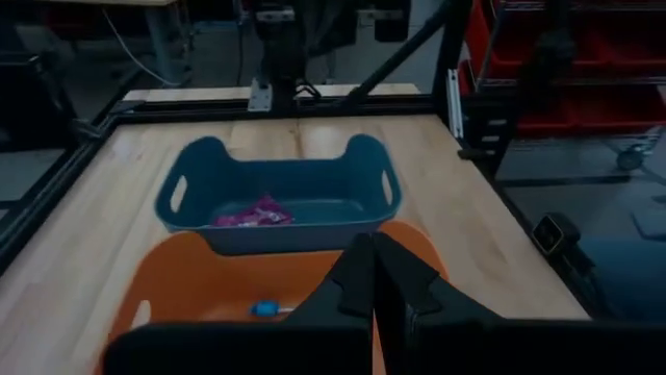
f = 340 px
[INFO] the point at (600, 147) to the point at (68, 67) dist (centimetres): 436.4
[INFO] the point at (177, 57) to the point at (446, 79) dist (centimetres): 292.5
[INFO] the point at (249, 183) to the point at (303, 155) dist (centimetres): 15.6
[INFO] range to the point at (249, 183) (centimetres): 52.8
